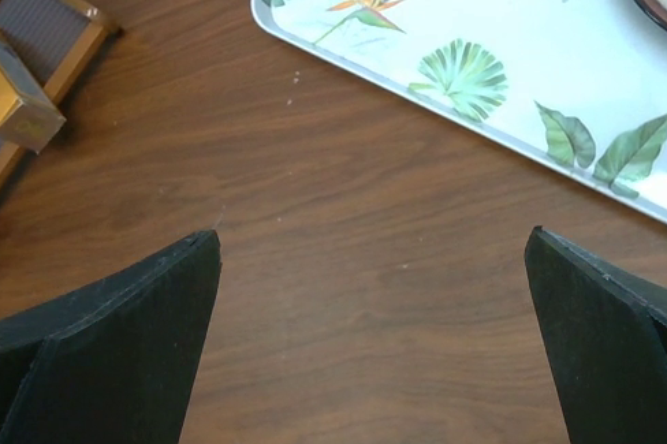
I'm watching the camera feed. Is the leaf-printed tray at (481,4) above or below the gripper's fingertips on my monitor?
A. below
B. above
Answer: B
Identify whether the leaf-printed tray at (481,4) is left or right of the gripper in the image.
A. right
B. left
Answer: A
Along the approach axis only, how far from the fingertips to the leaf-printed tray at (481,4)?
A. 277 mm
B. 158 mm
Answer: A
